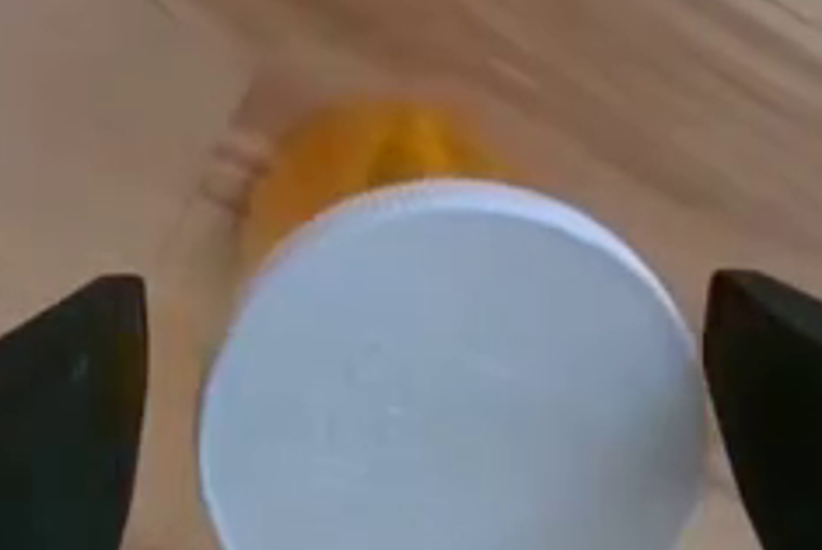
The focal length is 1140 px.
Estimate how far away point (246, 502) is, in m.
0.10
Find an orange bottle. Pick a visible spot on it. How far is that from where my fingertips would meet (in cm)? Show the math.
Where the fingertips would meet: pixel (445, 314), depth: about 10.9 cm
Orange bottle: pixel (449, 411), depth: about 9.6 cm
Ahead = object depth - fingertip depth = 9.6 - 10.9 = -1.3 cm
Right of the fingertips: about -0.1 cm
Down from the fingertips: about 0.6 cm
Distance = sqrt(ahead^2 + right^2 + down^2) = sqrt((-1.3)^2 + (-0.1)^2 + 0.6^2) = 1.4 cm
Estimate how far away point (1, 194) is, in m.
0.16
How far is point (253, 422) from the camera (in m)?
0.10
